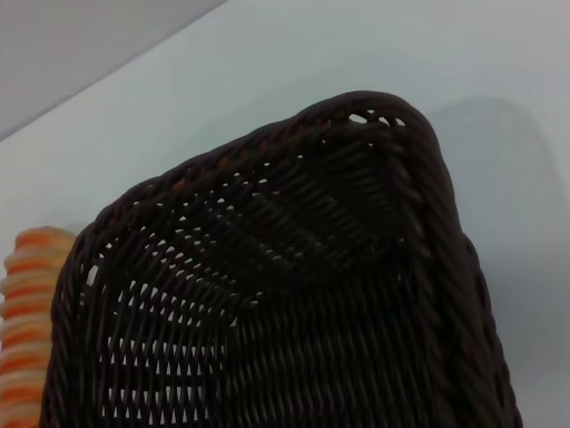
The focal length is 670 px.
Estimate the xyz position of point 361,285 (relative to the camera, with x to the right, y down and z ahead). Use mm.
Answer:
(36, 34, 317)

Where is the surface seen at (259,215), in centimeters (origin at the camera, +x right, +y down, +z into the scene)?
(-1.1, 0.1, 29.5)

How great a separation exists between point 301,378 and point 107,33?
0.289 metres

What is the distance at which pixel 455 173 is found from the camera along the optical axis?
31.2cm

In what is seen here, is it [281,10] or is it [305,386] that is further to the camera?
[281,10]

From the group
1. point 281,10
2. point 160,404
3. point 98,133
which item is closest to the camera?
point 160,404

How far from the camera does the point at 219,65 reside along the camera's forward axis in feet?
1.450

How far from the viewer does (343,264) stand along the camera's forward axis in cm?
32.6

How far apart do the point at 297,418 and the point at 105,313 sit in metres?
0.101

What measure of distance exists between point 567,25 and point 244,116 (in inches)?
7.41

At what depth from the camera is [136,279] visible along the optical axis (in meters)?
0.320

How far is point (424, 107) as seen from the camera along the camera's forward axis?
334mm

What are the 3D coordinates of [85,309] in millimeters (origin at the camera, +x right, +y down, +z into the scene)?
(-90, 43, 308)

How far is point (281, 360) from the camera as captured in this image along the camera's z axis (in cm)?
32.9

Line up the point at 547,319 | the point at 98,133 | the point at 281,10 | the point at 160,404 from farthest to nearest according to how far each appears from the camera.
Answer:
the point at 98,133, the point at 281,10, the point at 160,404, the point at 547,319

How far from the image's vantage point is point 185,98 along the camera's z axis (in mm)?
452

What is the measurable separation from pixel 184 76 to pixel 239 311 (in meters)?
0.185

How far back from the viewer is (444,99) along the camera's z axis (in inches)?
12.92

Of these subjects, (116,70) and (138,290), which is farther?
(116,70)

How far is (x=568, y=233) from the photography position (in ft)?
0.894

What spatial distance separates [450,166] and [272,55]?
15.1cm

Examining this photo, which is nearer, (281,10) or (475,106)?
(475,106)

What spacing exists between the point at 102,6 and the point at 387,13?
19.7 centimetres
